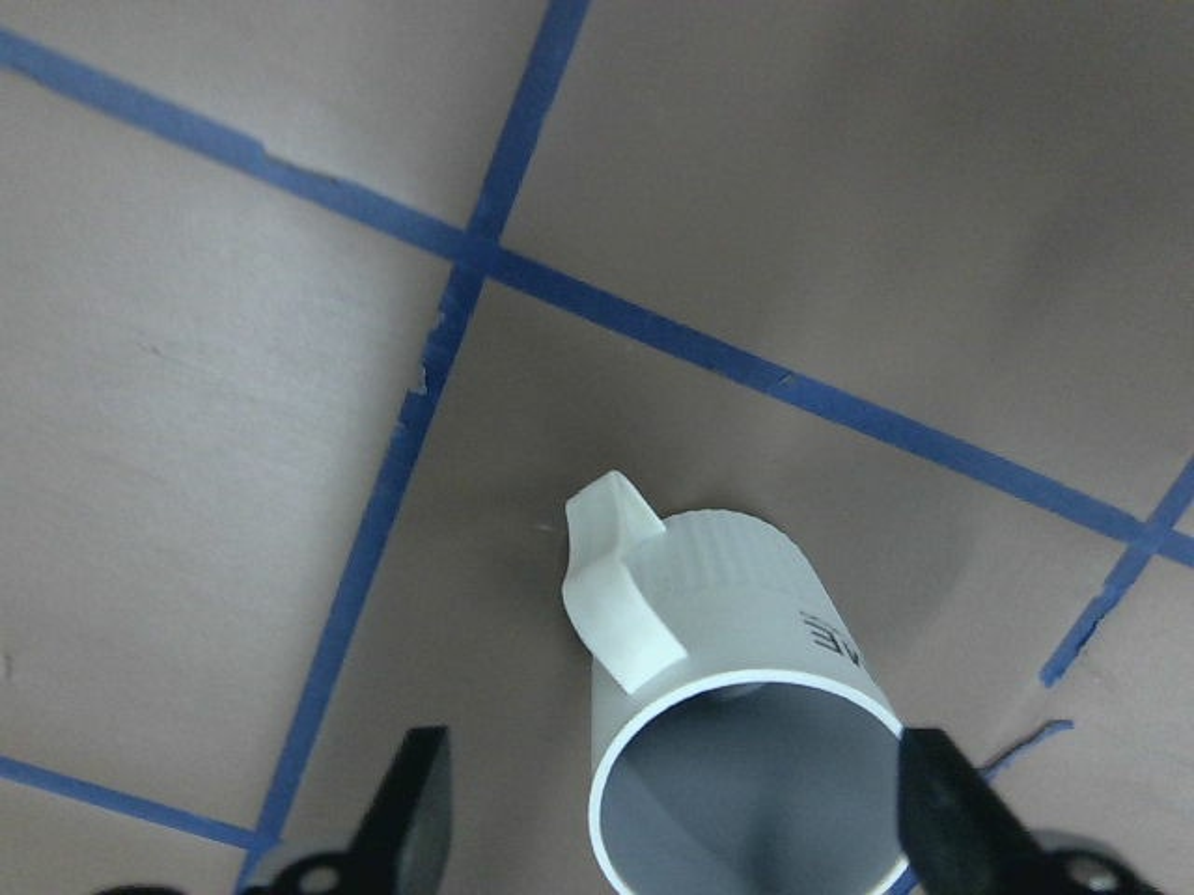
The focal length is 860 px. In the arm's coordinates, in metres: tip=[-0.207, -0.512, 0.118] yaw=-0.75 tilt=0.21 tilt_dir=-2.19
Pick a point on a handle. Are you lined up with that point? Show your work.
Handle: pixel (627, 638)
Going straight down, the gripper lands at: (650, 635)
Gap right in the image ≈ -0.005 m
Gap up in the image ≈ -0.001 m
Image right, in the arm's axes = (cos(yaw), sin(yaw)) = (cos(-0.75), sin(-0.75)) = (0.732, -0.682)
Image up, in the arm's axes = (-sin(yaw), cos(yaw)) = (0.682, 0.732)
Move = gap right × image right + gap up × image up = -0.005 × (0.732, -0.682) + (-0.001) × (0.682, 0.732) = (-0.004, 0.003) m
Goal = tip + move = (-0.207, -0.512) + (-0.004, 0.003) = (-0.211, -0.509) m
Distance to move = √((-0.004)² + 0.003²) = 0.005 m
Lined up (within 0.02 m)? 0.005 < 0.02, so yes
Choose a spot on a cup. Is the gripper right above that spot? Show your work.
Cup: pixel (749, 731)
Going straight down, the gripper lands at: (650, 635)
Gap right in the image ≈ 0.038 m
Gap up in the image ≈ -0.076 m
Image right, in the arm's axes = (cos(yaw), sin(yaw)) = (cos(-0.75), sin(-0.75)) = (0.732, -0.682)
Image up, in the arm's axes = (-sin(yaw), cos(yaw)) = (0.682, 0.732)
Move = gap right × image right + gap up × image up = 0.038 × (0.732, -0.682) + (-0.076) × (0.682, 0.732) = (-0.024, -0.082) m
Goal = tip + move = (-0.207, -0.512) + (-0.024, -0.082) = (-0.231, -0.594) m
Distance to move = √((-0.024)² + (-0.082)²) = 0.085 m
Lined up (within 0.02 m)? 0.085 ≥ 0.02, so no
